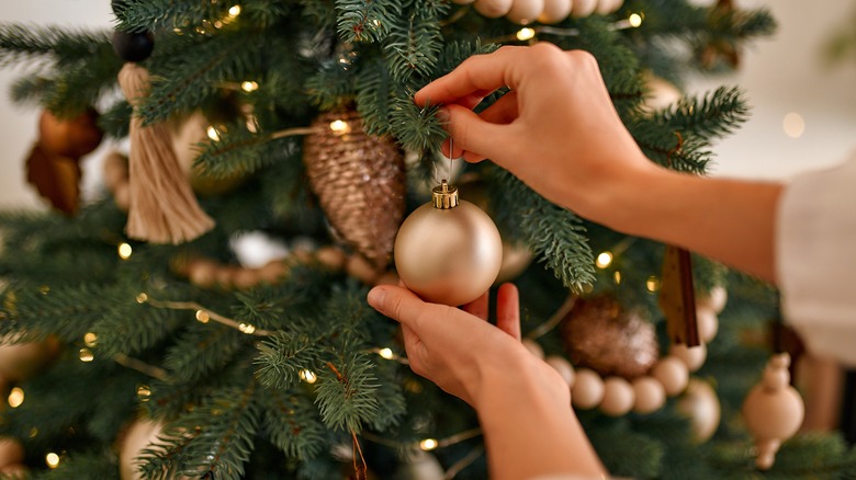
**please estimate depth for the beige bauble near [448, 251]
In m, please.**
The beige bauble near [448, 251] sits about 0.395 m away.

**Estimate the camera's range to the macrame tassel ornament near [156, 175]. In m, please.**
0.487 m.

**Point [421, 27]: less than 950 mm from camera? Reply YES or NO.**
YES

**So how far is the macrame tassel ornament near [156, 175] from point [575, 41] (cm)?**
Somewhere around 28.3 cm.

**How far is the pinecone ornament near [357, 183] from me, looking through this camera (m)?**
About 0.457 m.

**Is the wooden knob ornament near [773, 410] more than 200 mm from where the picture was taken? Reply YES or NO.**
YES

